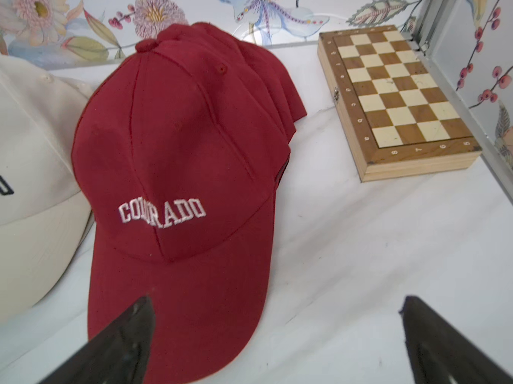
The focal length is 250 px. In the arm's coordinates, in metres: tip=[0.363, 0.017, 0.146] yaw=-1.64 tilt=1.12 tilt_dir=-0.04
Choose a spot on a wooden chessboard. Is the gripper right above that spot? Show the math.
Wooden chessboard: at (401, 100)
Going straight down, the gripper lands at: (284, 346)
Offset right in the picture ≈ 0.142 m
Offset up in the picture ≈ 0.230 m
Picture right, in the arm's axes = (cos(yaw), sin(yaw)) = (cos(-1.64), sin(-1.64)) = (-0.069, -0.998)
Picture up, in the arm's axes = (-sin(yaw), cos(yaw)) = (0.998, -0.069)
Move = offset right × picture right + offset up × picture up = 0.142 × (-0.069, -0.998) + 0.230 × (0.998, -0.069) = (0.220, -0.158) m
Target = tip + move = (0.363, 0.017) + (0.220, -0.158) = (0.583, -0.141) m
Distance to move = √(0.220² + (-0.158)²) = 0.271 m
Lined up (within 0.02 m)? 0.271 ≥ 0.02, so no
